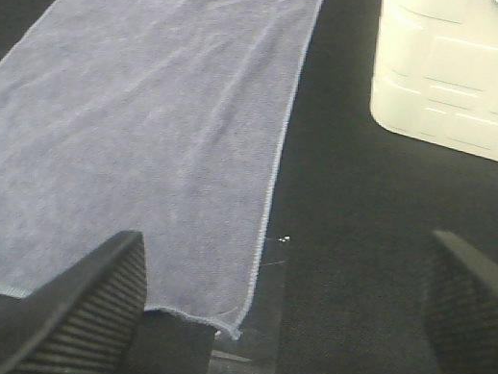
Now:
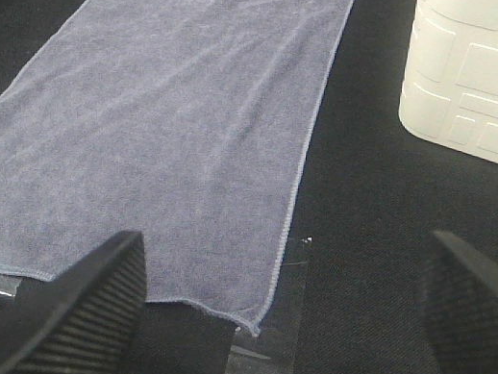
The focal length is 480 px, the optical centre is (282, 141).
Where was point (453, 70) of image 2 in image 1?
[420, 64]
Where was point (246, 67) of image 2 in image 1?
[217, 68]
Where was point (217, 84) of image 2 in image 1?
[188, 86]
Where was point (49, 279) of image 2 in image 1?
[21, 295]
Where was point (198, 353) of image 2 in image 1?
[178, 360]
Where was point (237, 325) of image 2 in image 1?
[217, 329]
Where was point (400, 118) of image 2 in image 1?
[372, 113]
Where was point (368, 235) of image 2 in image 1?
[345, 231]
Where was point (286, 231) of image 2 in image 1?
[264, 231]
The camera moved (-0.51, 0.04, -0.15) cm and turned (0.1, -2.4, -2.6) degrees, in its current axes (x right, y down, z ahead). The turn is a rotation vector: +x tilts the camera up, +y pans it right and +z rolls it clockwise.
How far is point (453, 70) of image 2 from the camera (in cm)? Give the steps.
Same point in image 1: (420, 64)
Lens distortion: small
Without the rotation = (420, 64) rotated by (-0.1, 2.4, 2.6) degrees = (445, 71)
Shift in x = 445 - 453 = -8 px, too small to triangulate
Depth ≈ 34.6 cm
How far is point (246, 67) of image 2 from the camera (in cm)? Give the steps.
Same point in image 1: (217, 68)
Lens distortion: small
Without the rotation = (217, 68) rotated by (-0.1, 2.4, 2.6) degrees = (241, 67)
Shift in x = 241 - 246 = -5 px, too small to triangulate
Depth ≈ 51.6 cm
